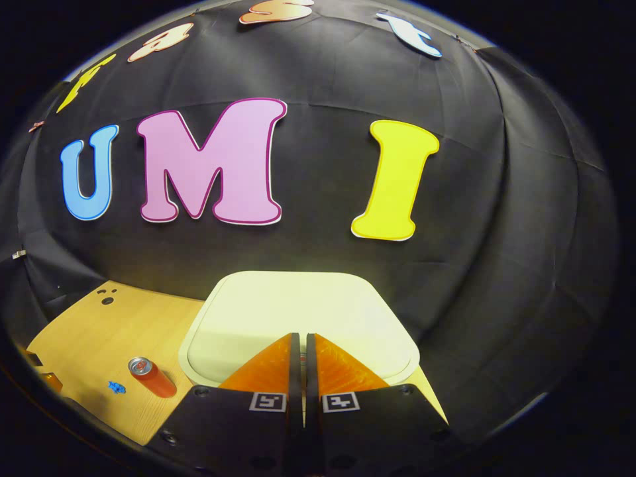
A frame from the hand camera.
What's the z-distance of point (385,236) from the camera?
about 47.1 centimeters
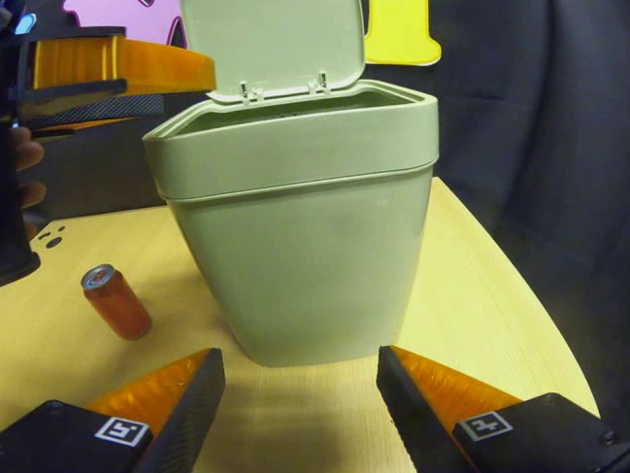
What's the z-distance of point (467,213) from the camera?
about 49.4 centimeters
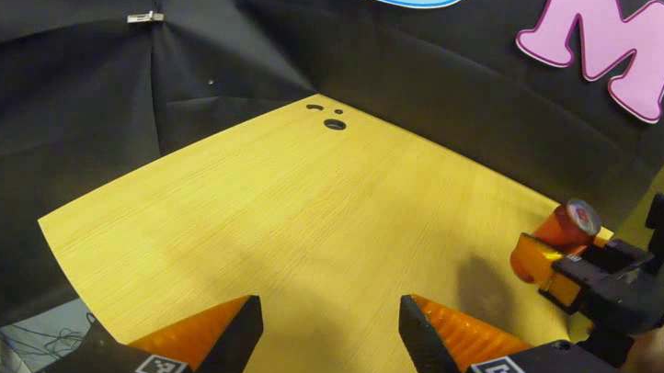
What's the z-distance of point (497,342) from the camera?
about 9.1 centimeters
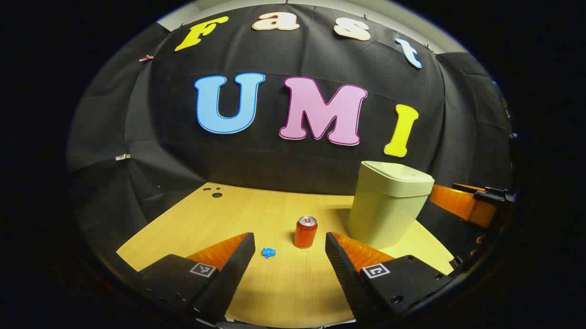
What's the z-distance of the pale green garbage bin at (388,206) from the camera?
about 30.0 centimeters
